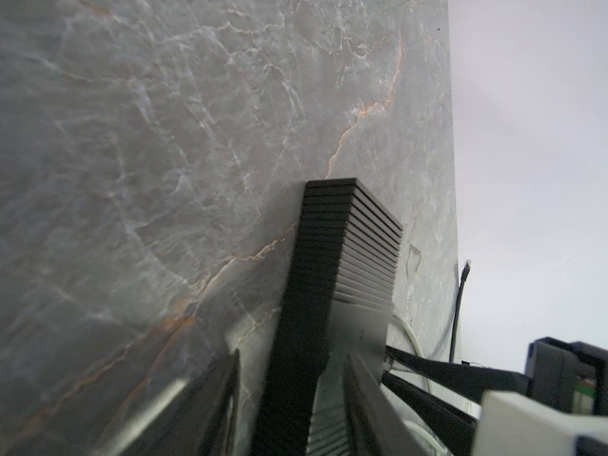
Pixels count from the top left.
Input: I need the actual distance from pixel <560, 306> to pixel <468, 295>, not the on-screen one. Answer in cm.
Output: 13.2 cm
Input: Kindly provide the distance between pixel <190, 170> and pixel <588, 409>. Answer in cm.
Output: 19.1 cm
Input: Am I right that pixel <345, 439> is closer to the camera than pixel <560, 306>, or not? True or false?
Output: true
Input: In this picture, how far from the camera is pixel <468, 295> in cm?
Output: 53.9 cm
